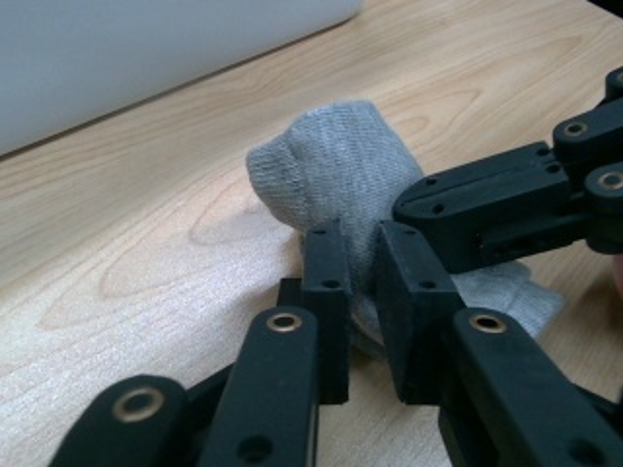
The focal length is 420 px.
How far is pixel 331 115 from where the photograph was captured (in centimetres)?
9.1

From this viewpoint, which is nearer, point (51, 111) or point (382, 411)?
point (382, 411)

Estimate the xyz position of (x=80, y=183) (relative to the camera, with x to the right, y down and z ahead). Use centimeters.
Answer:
(-7.4, -1.6, 13.7)

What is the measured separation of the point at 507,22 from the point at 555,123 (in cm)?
11.5

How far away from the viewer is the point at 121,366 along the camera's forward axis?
10.5 centimetres

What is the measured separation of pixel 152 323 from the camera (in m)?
0.114

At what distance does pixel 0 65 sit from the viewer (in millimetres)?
116

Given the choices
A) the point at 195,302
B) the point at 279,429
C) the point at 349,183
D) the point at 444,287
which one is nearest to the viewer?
the point at 279,429

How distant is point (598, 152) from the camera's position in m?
0.099

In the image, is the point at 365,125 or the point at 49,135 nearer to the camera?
the point at 365,125

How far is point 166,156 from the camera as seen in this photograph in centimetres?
15.2

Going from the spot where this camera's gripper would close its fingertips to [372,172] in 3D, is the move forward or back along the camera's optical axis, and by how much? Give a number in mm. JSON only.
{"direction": "back", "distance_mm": 18}

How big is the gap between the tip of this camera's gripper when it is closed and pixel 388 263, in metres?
0.031

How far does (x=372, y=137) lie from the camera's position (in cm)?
9.6

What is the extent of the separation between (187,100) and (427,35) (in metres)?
0.157

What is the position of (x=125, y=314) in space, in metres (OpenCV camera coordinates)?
(-0.050, 0.022, 0.114)

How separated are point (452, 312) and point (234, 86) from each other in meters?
0.149

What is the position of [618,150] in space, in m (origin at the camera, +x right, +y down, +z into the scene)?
(0.073, -0.020, 0.099)

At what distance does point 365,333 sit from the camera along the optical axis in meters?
0.104

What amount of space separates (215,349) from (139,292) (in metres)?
0.027

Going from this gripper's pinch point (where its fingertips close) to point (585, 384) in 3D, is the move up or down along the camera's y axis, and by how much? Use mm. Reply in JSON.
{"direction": "down", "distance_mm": 38}

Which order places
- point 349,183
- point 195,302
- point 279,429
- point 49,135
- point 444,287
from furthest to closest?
point 49,135, point 195,302, point 349,183, point 444,287, point 279,429

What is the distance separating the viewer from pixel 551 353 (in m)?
0.132

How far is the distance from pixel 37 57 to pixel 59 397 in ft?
0.309

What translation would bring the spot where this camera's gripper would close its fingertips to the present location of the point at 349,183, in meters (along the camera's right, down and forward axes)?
(-0.003, -0.018, -0.021)

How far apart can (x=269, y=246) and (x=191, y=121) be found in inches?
2.56

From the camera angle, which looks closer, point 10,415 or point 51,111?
point 10,415
